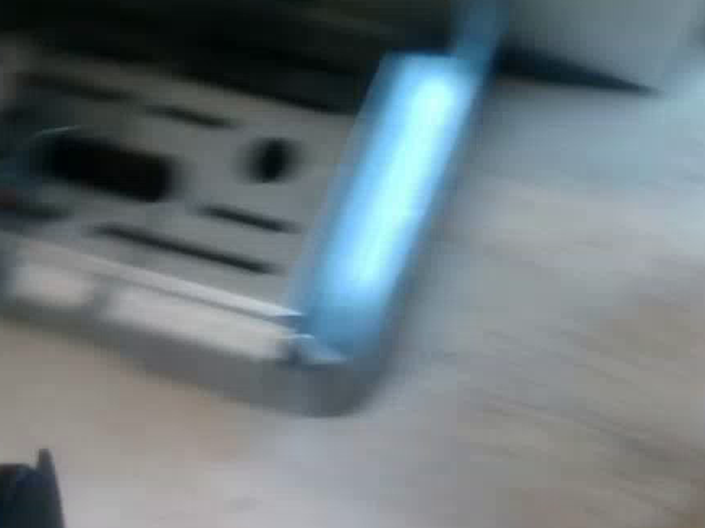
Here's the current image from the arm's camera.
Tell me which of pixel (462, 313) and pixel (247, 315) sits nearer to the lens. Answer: Comparing pixel (462, 313) with pixel (247, 315), the nearer to the camera is pixel (247, 315).
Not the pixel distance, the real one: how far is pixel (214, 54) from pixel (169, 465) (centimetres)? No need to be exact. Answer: As the crow flies, pixel (214, 54) to pixel (169, 465) is 16 centimetres.
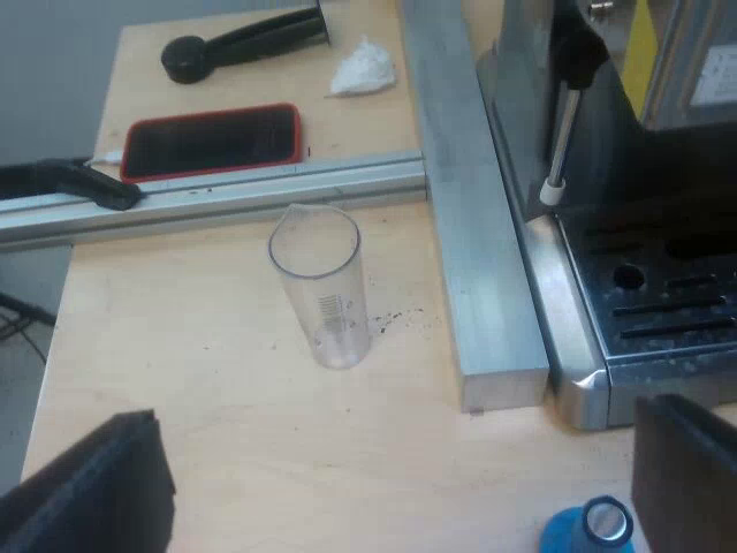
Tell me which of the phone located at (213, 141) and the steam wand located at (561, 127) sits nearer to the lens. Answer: Comparing the phone located at (213, 141) with the steam wand located at (561, 127), the nearer to the camera is the steam wand.
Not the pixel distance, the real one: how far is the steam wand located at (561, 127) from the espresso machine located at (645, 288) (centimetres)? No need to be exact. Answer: As the crow flies, the steam wand located at (561, 127) to the espresso machine located at (645, 288) is 11 centimetres.
